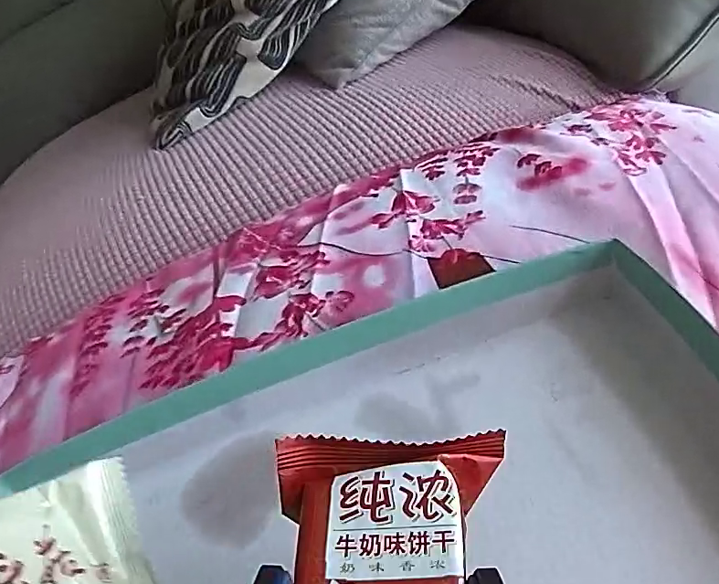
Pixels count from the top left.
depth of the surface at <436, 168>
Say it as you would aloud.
fourteen inches
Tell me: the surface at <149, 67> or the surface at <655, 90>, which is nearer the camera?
the surface at <655, 90>
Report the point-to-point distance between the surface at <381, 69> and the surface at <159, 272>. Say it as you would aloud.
eleven inches
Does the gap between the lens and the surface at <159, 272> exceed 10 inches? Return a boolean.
true
